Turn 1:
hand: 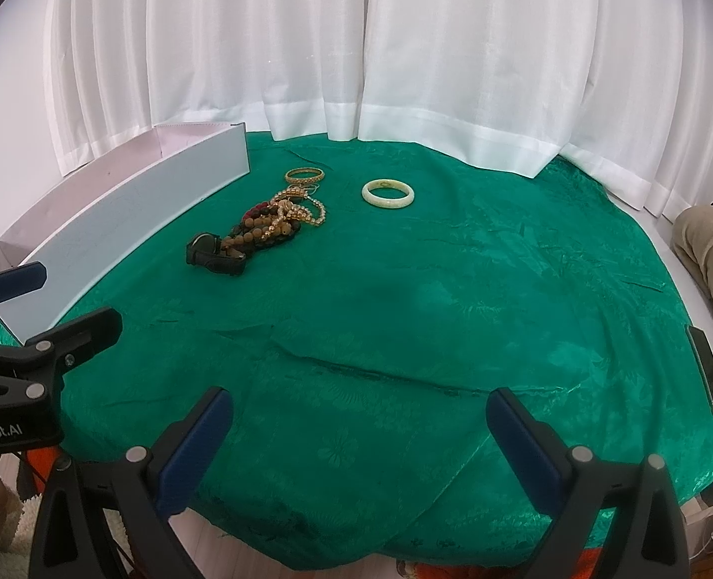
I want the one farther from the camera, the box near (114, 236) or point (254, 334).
box near (114, 236)
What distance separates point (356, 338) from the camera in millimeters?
287
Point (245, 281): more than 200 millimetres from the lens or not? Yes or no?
yes
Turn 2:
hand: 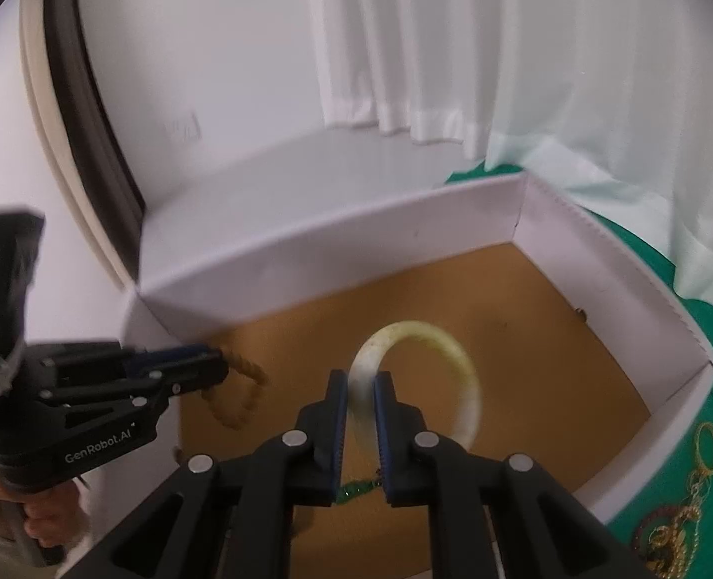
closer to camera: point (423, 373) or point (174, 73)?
point (423, 373)
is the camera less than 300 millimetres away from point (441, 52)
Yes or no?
no
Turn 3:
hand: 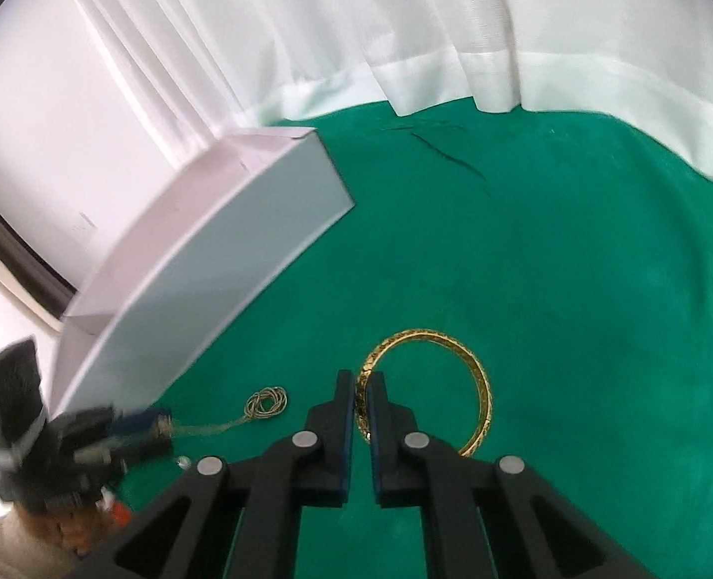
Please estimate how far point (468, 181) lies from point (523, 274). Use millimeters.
128
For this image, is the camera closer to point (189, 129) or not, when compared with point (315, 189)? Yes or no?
no
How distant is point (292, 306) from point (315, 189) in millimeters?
129
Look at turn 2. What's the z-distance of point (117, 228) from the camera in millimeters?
600
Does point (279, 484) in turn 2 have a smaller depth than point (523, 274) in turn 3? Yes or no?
yes
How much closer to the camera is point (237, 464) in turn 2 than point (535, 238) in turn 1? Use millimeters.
355
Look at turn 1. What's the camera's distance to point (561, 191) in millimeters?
589
